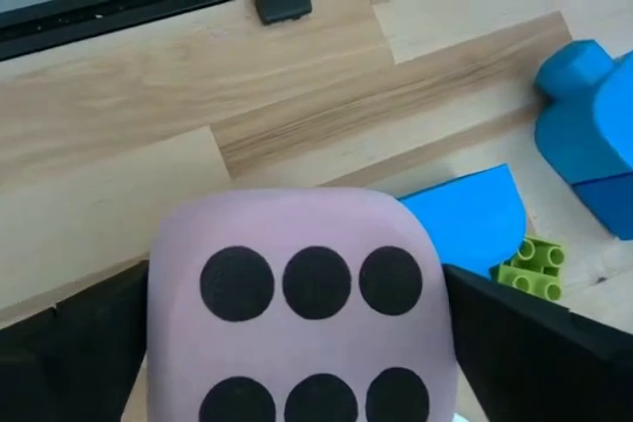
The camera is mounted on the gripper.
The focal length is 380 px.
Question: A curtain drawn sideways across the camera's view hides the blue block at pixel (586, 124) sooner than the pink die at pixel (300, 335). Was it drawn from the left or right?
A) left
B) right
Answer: B) right

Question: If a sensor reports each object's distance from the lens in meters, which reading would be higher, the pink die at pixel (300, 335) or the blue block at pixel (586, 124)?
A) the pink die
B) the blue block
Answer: B) the blue block

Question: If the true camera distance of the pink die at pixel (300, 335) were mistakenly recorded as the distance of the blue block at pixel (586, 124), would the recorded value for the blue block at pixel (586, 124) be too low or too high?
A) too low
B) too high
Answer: A) too low

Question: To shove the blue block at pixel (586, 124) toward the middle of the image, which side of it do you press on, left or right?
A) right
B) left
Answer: A) right

